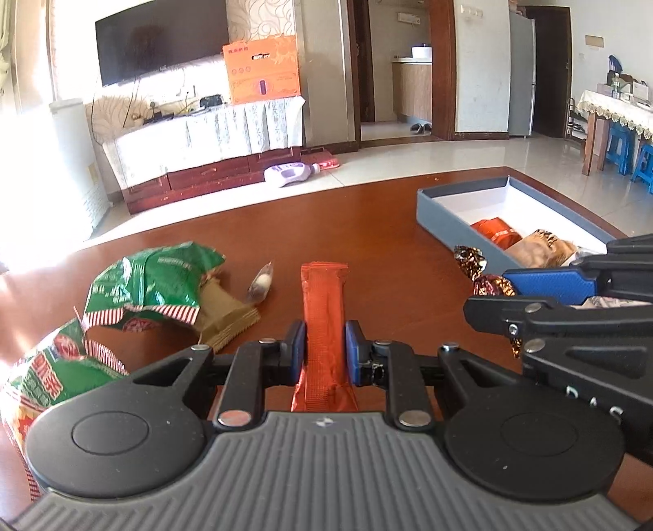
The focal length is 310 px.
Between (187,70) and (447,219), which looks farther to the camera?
(187,70)

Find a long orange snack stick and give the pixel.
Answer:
(325, 311)

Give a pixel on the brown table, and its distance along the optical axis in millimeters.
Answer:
(367, 229), 359 millimeters

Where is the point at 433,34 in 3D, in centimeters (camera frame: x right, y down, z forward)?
(98.6, -203.0, 211.9)

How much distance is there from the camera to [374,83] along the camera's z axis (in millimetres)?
3229

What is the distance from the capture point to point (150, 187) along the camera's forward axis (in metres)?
1.630

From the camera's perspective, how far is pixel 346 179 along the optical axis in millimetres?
1771

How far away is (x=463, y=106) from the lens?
2.393 metres

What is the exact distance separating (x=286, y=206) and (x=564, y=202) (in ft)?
1.527

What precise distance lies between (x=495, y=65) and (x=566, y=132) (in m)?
1.888

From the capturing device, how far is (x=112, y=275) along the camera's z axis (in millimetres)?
205

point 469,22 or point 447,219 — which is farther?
point 469,22

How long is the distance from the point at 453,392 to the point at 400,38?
13.275 ft

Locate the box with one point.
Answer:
(449, 200)

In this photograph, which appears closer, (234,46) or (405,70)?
(234,46)

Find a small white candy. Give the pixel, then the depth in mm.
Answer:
(261,284), 266 mm

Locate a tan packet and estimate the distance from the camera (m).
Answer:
[225,315], 0.224 m

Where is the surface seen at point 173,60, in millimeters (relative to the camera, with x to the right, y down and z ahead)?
(-999, -1286, 1511)

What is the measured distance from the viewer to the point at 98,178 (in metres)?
1.645

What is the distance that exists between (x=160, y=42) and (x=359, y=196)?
197.8cm

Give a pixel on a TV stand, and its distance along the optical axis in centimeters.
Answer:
(204, 135), 156.3 centimeters

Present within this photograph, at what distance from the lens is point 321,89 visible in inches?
77.70

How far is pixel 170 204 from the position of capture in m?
1.715
